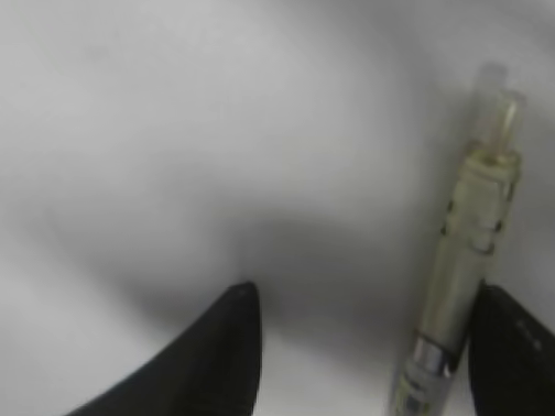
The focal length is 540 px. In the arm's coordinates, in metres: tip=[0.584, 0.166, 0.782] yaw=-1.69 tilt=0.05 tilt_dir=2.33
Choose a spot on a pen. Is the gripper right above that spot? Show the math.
Pen: at (469, 244)
Going straight down, the gripper lands at: (365, 317)
Gap right in the image ≈ 0.021 m
Gap up in the image ≈ 0.024 m
Image right, in the arm's axes = (cos(yaw), sin(yaw)) = (cos(-1.69), sin(-1.69)) = (-0.119, -0.993)
Image up, in the arm's axes = (-sin(yaw), cos(yaw)) = (0.993, -0.119)
Move = gap right · image right + gap up · image up = 0.021 · (-0.119, -0.993) + 0.024 · (0.993, -0.119) = (0.021, -0.024) m
New position = tip + move = (0.584, 0.166) + (0.021, -0.024) = (0.605, 0.142) m
Length of the move = √(0.021² + (-0.024)²) = 0.032 m
Lined up (within 0.02 m)? 0.032 ≥ 0.02, so no
